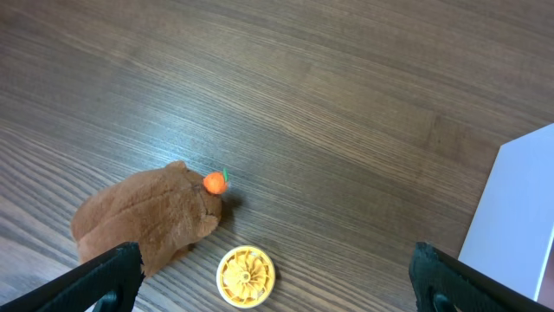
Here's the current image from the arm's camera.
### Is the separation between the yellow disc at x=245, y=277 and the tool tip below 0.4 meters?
yes

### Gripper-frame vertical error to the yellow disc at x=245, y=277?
down: 0.130 meters

